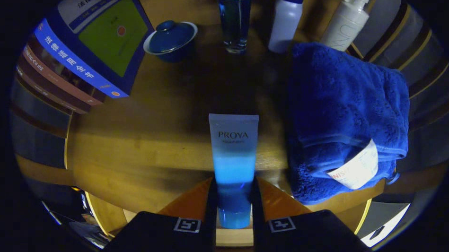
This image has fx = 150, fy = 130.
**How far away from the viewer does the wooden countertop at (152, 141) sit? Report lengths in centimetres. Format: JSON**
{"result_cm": 17.1}

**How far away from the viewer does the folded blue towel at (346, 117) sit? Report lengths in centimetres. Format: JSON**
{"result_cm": 10.1}

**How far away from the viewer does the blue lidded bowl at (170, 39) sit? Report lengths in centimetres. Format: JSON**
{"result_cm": 16.2}

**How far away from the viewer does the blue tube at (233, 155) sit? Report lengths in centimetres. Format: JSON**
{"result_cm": 11.1}

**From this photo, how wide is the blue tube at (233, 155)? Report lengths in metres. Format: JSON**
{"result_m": 0.031}

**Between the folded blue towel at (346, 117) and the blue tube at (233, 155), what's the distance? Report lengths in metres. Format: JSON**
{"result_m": 0.095}

